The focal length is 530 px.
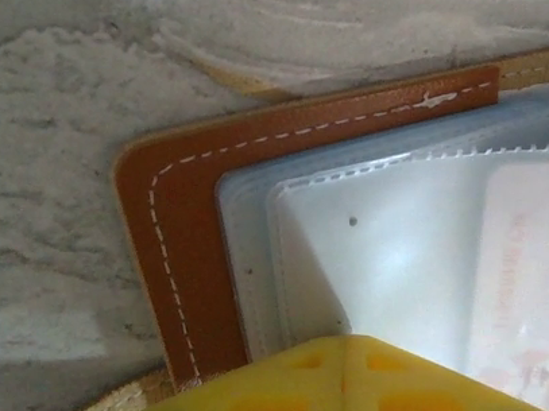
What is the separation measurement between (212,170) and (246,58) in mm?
15

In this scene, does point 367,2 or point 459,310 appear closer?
point 367,2

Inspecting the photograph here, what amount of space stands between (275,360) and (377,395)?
1.8 cm

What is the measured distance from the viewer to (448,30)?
7.4 cm

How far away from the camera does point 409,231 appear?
0.268 feet

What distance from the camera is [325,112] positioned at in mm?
72

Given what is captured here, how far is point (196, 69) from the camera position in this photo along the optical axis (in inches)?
2.61

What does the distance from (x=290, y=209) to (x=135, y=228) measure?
0.068 ft

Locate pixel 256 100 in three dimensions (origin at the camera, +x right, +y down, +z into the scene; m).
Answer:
(-0.002, -0.014, 0.071)

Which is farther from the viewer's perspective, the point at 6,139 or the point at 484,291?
the point at 484,291

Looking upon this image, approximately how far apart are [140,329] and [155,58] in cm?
4.3

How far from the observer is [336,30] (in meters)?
0.07

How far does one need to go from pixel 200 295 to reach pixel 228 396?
0.60 inches

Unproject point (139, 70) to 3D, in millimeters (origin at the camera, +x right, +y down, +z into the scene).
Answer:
(-16, -16, 64)

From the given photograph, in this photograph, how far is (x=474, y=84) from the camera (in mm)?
77

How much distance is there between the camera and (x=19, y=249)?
0.238 feet

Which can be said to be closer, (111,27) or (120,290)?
(111,27)

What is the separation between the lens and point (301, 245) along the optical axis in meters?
0.08

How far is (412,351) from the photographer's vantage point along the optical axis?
0.10 metres

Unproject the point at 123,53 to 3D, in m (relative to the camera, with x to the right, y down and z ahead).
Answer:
(-0.018, -0.018, 0.063)
